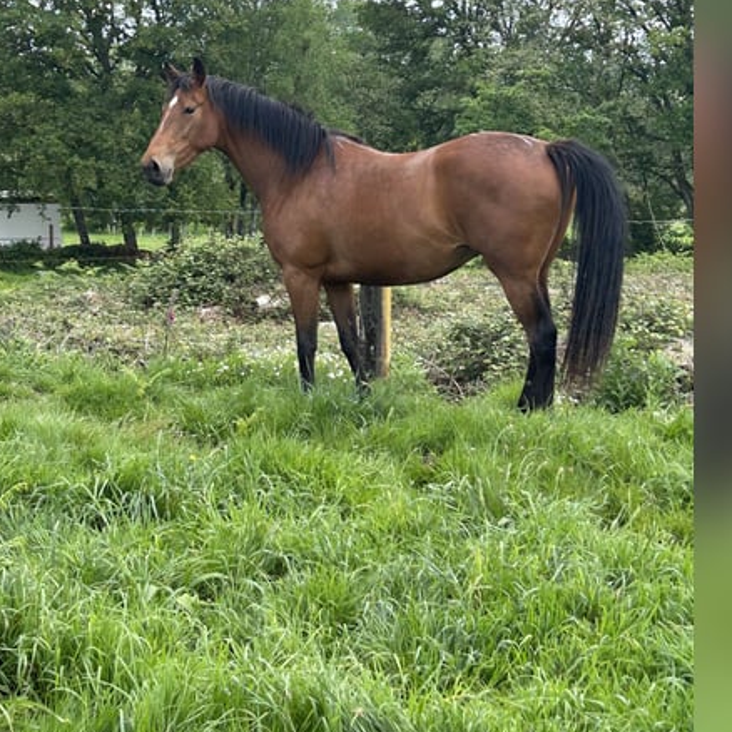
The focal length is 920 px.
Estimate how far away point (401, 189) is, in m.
4.333
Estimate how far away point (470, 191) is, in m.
4.204
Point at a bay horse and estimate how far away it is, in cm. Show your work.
Pixel: (411, 216)
Edge pixels: (154, 136), (619, 286)
Size in the image = √((619 - 154)² + (286 - 136)²) = 489 px
True size ≈ 230.0 cm
Distance = focal length · true size / size in the image = 920 · 230.0 / 489 = 432.7 cm
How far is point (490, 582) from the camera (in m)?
2.850
